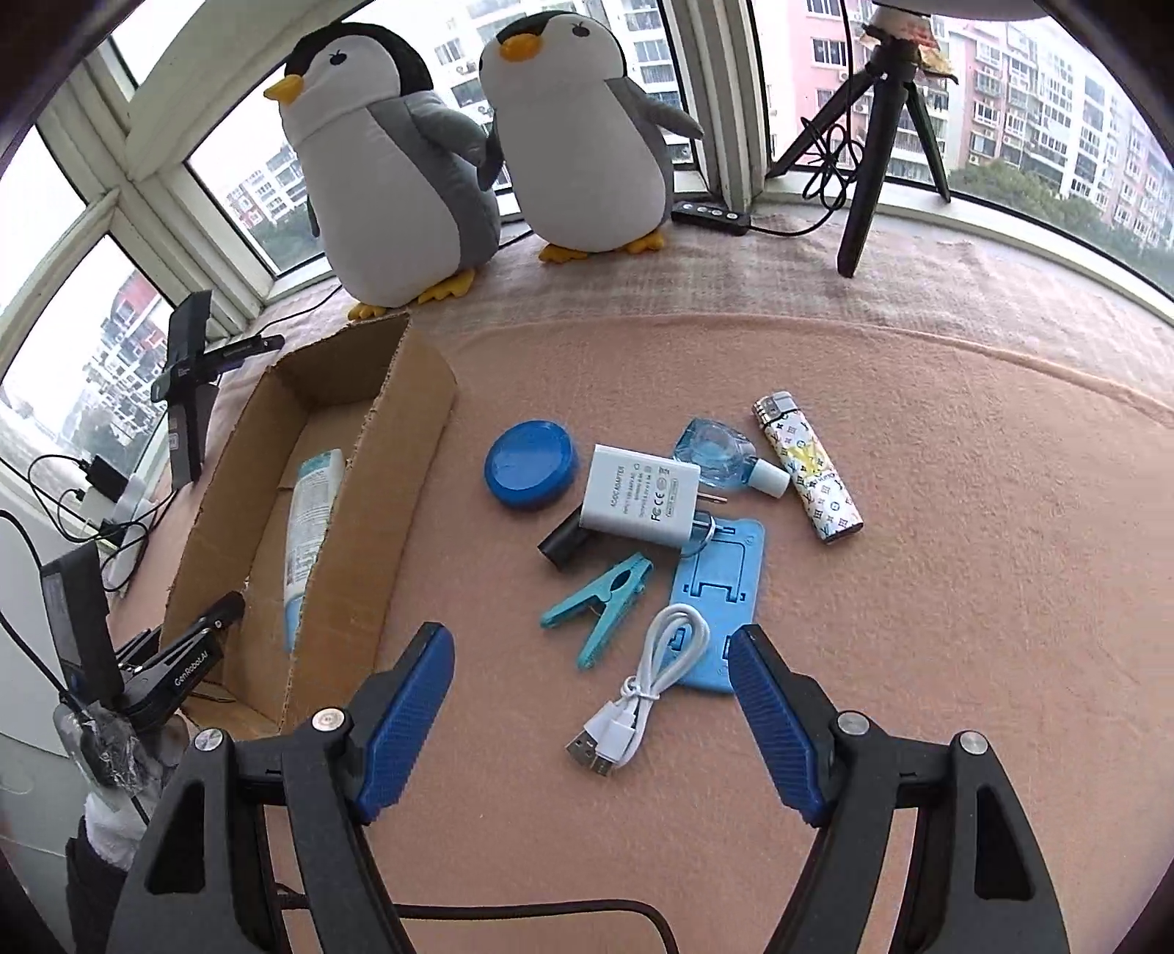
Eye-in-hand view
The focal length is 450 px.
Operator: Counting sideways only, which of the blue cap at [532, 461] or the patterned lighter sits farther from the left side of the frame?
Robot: the patterned lighter
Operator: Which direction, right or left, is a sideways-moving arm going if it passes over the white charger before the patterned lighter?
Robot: right
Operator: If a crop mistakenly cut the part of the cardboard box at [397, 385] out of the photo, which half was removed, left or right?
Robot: left
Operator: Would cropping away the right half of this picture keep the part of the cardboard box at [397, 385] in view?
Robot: yes
